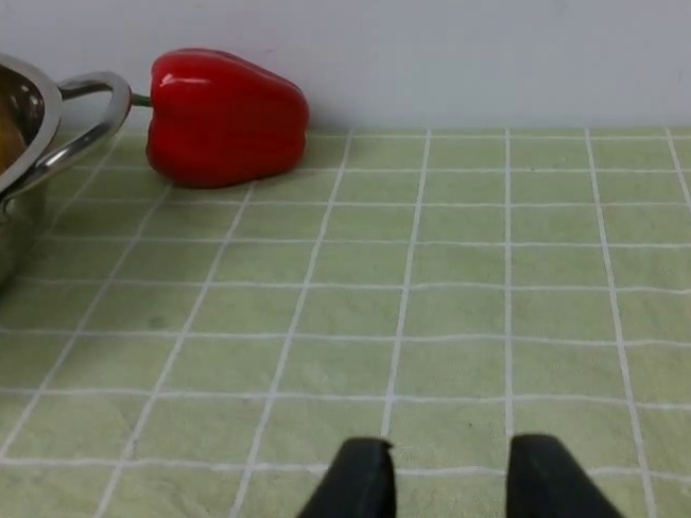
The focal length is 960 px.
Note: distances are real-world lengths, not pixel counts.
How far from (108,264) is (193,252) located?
0.040 metres

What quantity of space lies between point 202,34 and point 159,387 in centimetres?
23.9

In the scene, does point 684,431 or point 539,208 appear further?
point 539,208

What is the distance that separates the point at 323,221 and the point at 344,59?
10.9 centimetres

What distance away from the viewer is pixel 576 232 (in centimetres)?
44.4

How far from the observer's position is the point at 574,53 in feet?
1.676

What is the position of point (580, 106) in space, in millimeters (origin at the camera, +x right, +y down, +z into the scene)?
(131, -85, 529)

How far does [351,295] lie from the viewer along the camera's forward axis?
1.388 feet

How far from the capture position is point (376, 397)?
363 mm

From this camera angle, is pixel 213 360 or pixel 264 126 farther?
pixel 264 126

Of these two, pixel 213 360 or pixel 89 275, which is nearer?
pixel 213 360

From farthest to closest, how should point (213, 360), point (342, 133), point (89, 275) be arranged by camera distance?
point (342, 133) → point (89, 275) → point (213, 360)

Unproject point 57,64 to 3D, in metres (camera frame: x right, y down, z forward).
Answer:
(-0.166, -0.113, 0.573)

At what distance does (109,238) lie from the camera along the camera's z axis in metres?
0.487

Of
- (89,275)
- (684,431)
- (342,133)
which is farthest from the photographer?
(342,133)

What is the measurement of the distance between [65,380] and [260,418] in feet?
0.281

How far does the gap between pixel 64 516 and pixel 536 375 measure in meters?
0.174

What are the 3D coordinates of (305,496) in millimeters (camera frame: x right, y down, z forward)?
(-13, 80, 325)

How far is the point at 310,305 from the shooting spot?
0.420 meters

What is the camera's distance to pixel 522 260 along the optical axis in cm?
43.1

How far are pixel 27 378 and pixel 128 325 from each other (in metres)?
0.047

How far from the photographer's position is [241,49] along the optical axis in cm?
54.6

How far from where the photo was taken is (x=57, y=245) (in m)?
0.485
